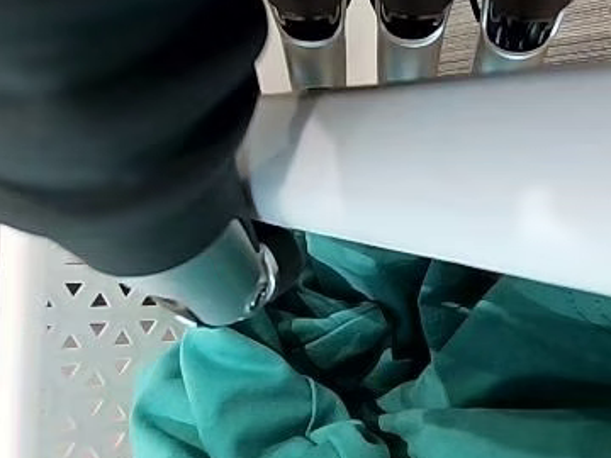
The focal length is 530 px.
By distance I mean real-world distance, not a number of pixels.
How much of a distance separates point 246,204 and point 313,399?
0.070 meters

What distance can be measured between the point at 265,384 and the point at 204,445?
0.073 feet

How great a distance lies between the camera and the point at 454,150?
82 mm

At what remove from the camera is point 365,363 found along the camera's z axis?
0.174 m

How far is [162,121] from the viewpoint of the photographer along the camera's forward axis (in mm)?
70

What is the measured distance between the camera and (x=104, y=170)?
7.4 centimetres

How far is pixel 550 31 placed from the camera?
0.110m

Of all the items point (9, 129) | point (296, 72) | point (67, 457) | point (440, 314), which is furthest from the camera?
point (67, 457)

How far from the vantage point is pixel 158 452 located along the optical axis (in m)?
0.154

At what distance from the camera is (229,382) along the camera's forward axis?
0.483 ft

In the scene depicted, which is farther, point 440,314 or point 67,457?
point 67,457

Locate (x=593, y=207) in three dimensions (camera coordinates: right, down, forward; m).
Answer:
(0.040, -0.003, 0.070)

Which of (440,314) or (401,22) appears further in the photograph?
(440,314)

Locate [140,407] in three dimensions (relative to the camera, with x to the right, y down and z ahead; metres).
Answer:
(-0.051, 0.056, 0.173)

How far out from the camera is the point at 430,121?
0.087 meters

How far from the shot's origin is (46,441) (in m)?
0.203

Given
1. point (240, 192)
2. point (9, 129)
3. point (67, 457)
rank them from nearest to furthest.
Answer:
point (9, 129) < point (240, 192) < point (67, 457)

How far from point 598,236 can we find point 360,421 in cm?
8.9

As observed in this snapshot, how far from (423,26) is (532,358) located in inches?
3.44

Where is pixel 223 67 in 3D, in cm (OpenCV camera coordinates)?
(-1.0, -2.0, 6.9)

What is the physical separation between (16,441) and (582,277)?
198mm

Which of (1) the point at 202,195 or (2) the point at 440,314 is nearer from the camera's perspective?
(1) the point at 202,195

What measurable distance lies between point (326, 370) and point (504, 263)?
0.313 ft
